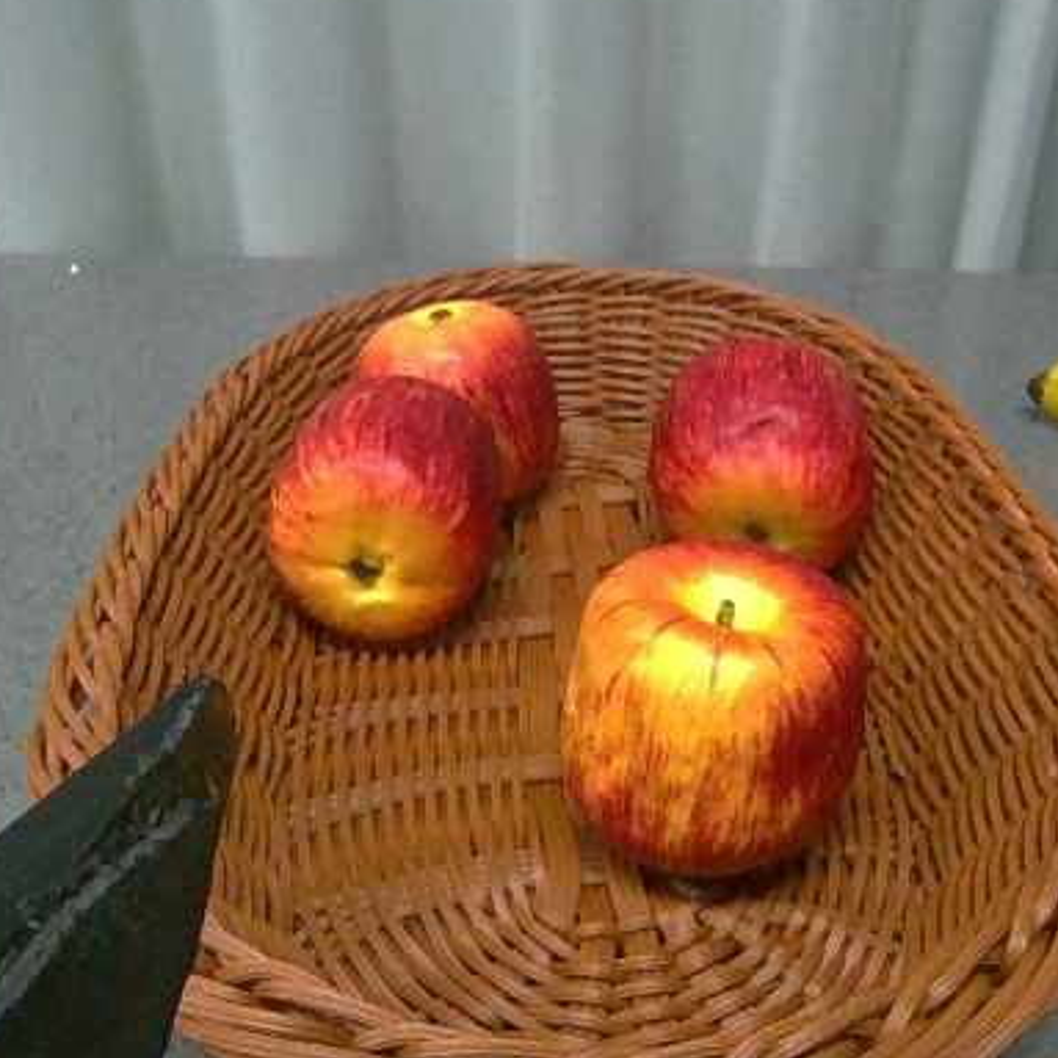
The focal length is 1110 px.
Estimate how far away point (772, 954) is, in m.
0.237
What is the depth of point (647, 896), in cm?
25.2
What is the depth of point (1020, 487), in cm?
30.6
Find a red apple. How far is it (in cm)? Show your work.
Location: (761, 457)
Edge pixels: (655, 421), (874, 468)
Size in the image = sqrt((874 - 655)^2 + (468 - 421)^2) = 224 px
True size: about 6.6 cm
Distance = focal length * true size / size in the image = 1110 * 6.6 / 224 = 32.7 cm
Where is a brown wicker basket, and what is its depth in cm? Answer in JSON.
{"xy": [424, 940], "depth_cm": 23.9}
